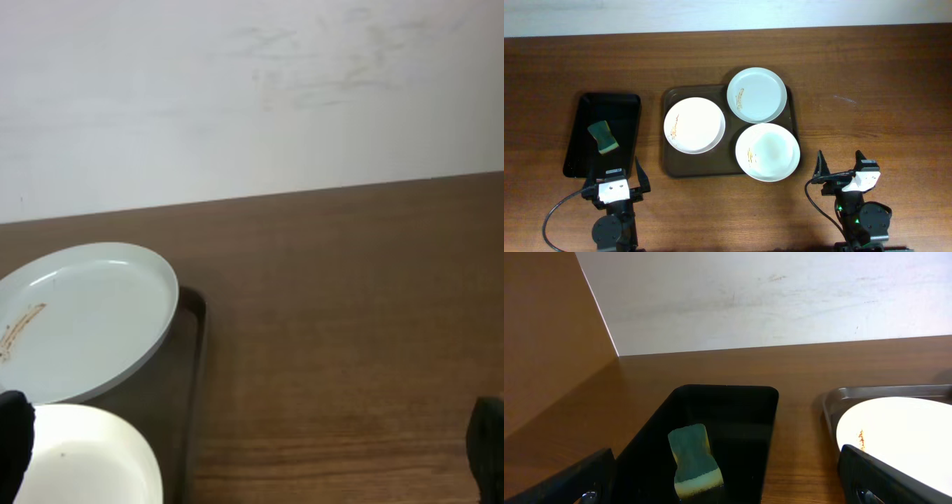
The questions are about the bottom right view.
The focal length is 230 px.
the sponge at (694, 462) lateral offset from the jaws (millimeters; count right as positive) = -41
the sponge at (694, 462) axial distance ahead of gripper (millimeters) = 133
